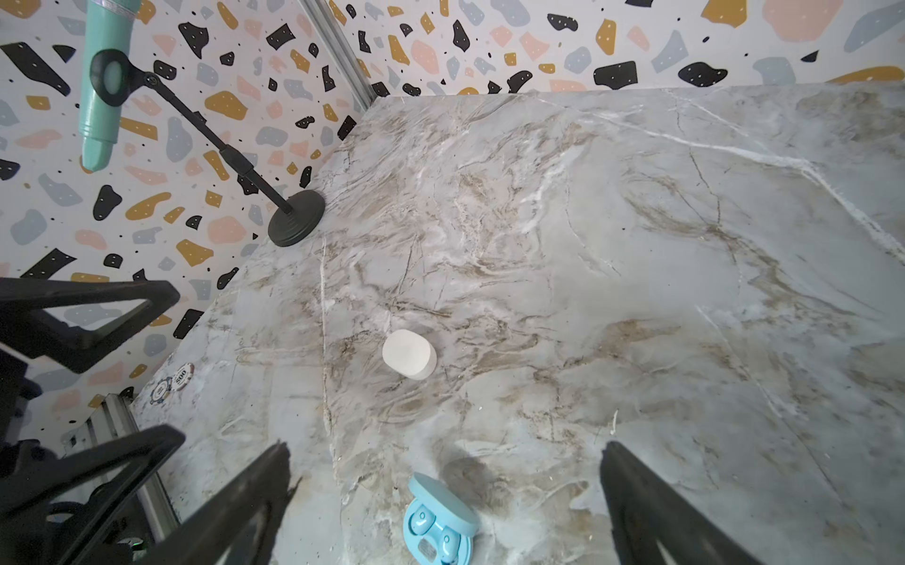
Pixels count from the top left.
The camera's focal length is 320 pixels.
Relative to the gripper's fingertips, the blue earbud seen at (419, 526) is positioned 21 mm left, 183 mm down and 78 mm forward.
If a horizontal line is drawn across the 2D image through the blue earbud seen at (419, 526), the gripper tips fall above it.
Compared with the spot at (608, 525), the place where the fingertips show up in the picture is higher.
